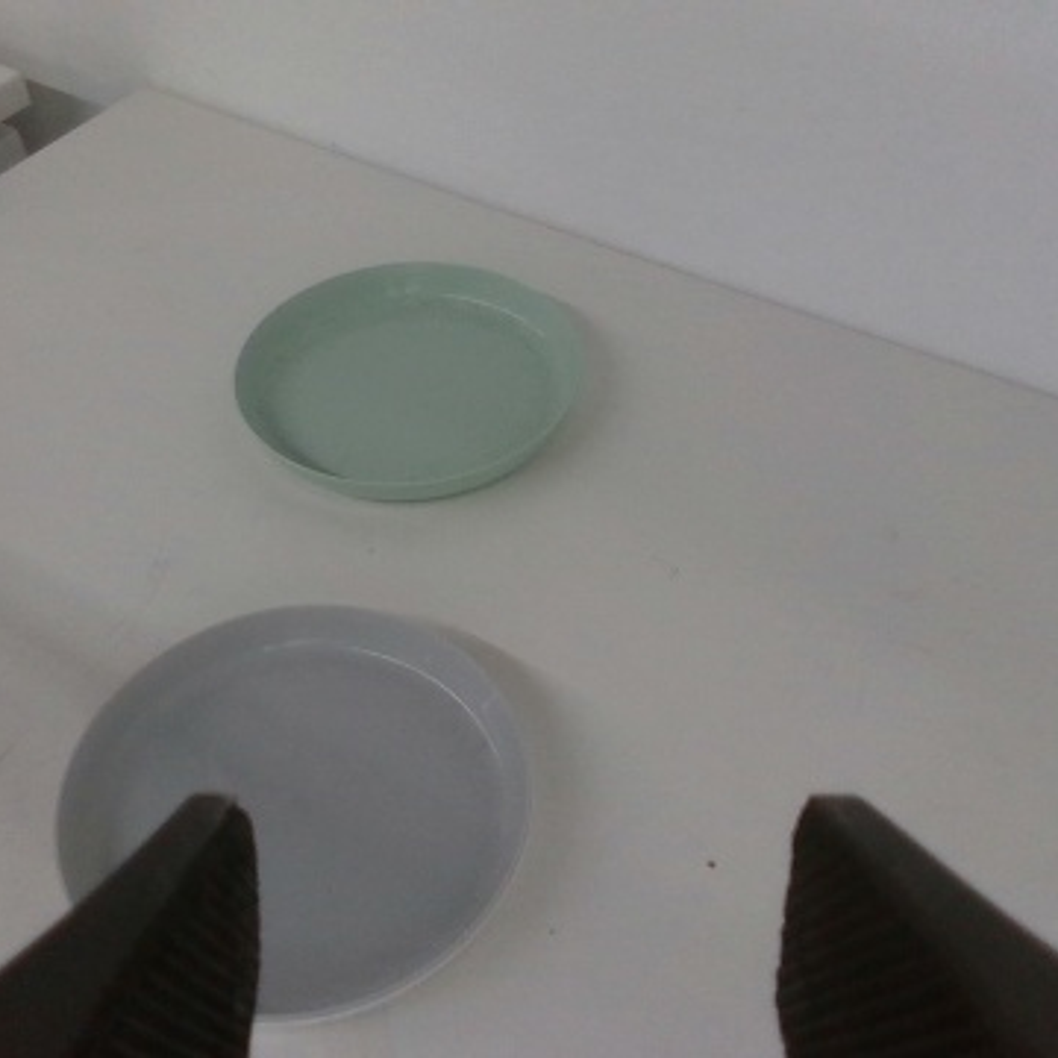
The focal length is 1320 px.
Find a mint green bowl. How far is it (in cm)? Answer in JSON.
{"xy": [409, 368], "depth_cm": 71.5}
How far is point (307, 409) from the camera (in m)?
0.696
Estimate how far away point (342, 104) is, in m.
0.846
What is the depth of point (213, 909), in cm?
9.8
